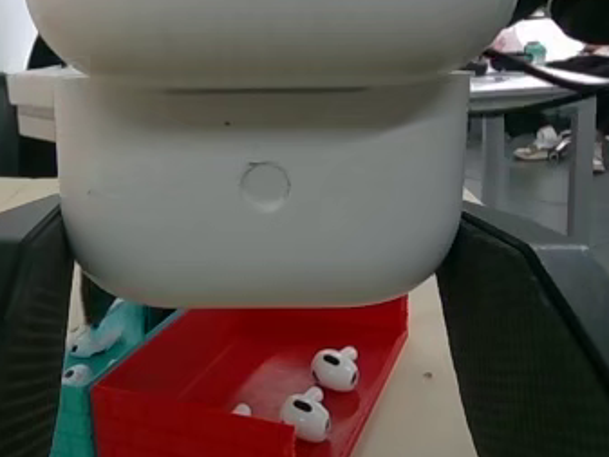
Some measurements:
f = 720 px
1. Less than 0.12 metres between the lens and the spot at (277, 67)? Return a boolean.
True
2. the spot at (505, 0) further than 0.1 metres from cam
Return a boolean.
False
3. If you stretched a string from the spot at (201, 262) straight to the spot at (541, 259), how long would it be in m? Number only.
0.038
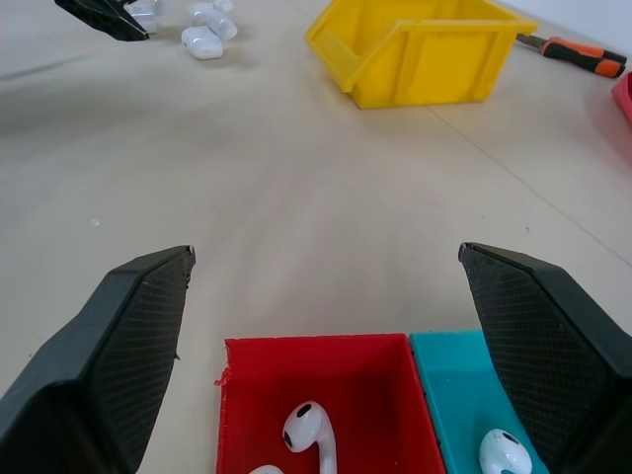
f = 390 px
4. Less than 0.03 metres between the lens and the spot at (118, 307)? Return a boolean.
False
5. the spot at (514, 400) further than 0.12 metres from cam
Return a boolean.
False
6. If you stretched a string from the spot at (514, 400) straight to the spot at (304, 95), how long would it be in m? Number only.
0.367
